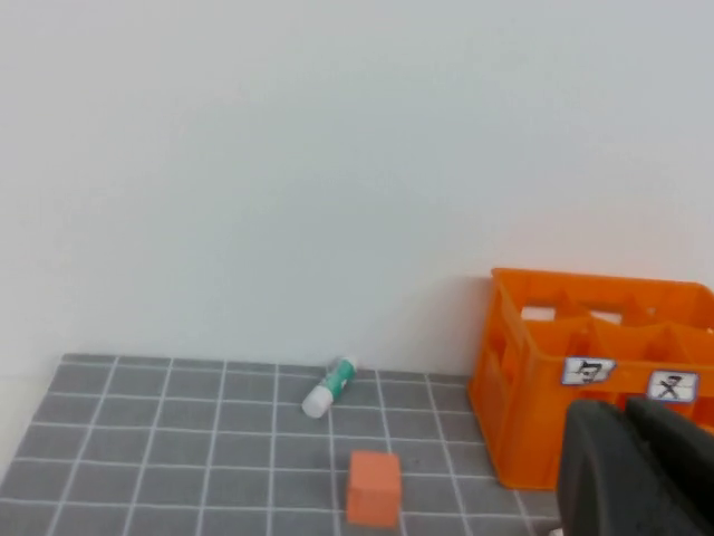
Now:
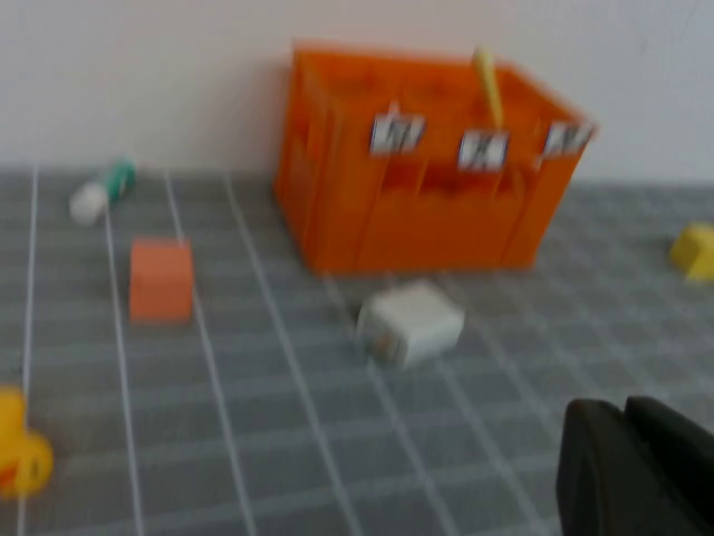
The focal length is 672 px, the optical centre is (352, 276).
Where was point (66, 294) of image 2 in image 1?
[297, 491]
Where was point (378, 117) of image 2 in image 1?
[570, 356]
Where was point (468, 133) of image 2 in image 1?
[656, 373]
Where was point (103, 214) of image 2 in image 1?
[326, 413]
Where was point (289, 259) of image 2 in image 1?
[482, 467]
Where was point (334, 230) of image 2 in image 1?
[526, 448]
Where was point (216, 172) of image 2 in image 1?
[419, 370]
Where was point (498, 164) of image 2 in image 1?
[688, 401]
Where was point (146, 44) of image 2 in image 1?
[370, 273]
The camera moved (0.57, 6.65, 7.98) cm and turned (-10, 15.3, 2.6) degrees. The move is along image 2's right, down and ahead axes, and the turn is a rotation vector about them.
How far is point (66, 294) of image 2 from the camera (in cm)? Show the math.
Match in image 1: (297, 491)
Lens distortion: small
Corrected for the turn = (297, 491) rotated by (10, -15.3, -2.6) degrees = (121, 382)
Shift in y = 382 - 294 = 88 px
Pixels from centre = 382 - 276 = 106 px
Depth = (focal length * move down - pixels from centre * move ahead) / shift = (672 * 6.65 - 106 * 7.98) / 88 = (4468.8 - 845.88) / 88 = 3622.92 / 88 = 41.2 cm
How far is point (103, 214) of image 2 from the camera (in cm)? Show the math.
Match in image 1: (326, 413)
Lens distortion: small
Corrected for the turn = (326, 413) rotated by (10, -15.3, -2.6) degrees = (146, 302)
Shift in y = 302 - 214 = 88 px
Pixels from centre = 302 - 276 = 26 px
Depth = (focal length * move down - pixels from centre * move ahead) / shift = (672 * 6.65 - 26 * 7.98) / 88 = (4468.8 - 207.48) / 88 = 4261.32 / 88 = 48.4 cm
